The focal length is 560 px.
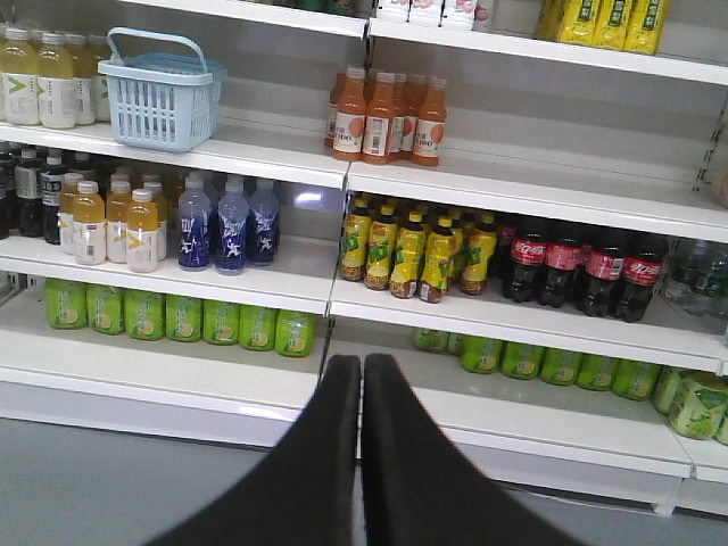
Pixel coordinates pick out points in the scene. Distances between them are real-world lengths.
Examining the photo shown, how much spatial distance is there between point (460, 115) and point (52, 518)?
127.7 centimetres

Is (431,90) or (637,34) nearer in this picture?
(637,34)

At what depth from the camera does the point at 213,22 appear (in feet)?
4.56

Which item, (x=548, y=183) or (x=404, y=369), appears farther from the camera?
(x=404, y=369)

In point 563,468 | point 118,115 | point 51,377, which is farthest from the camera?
point 563,468

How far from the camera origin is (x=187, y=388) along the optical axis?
4.038ft

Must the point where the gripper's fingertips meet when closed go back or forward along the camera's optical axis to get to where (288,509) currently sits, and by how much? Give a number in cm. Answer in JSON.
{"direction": "back", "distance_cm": 5.6}

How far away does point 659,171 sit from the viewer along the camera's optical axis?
1465 mm

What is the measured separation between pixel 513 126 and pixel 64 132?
1.04 metres

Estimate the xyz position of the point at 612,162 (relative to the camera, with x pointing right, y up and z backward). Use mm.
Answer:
(650, 246, -1466)

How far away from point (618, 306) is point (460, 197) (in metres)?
0.53

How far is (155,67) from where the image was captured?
49.80 inches

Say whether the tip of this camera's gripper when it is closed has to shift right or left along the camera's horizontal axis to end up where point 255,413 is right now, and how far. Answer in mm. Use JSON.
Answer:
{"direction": "left", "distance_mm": 229}

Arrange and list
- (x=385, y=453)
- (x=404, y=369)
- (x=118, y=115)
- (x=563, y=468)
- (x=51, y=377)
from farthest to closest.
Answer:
(x=404, y=369) → (x=563, y=468) → (x=51, y=377) → (x=118, y=115) → (x=385, y=453)

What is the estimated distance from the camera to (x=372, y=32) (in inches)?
41.15

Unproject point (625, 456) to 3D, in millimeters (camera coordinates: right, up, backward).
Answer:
(611, -465, -1318)

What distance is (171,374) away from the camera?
1.25 m

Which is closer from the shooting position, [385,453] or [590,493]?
[385,453]

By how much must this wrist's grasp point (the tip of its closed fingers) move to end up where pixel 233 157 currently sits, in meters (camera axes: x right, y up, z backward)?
(-0.265, 0.236, -1.047)

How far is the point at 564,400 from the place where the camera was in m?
1.48

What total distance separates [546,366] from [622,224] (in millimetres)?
504

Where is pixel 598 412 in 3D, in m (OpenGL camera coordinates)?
(0.608, -0.400, -1.454)

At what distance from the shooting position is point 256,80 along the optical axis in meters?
1.44

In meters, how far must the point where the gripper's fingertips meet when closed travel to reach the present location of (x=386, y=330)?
1.55

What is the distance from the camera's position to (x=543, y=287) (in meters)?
1.38

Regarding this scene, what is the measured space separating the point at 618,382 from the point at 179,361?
3.679 feet

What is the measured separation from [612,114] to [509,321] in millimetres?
602
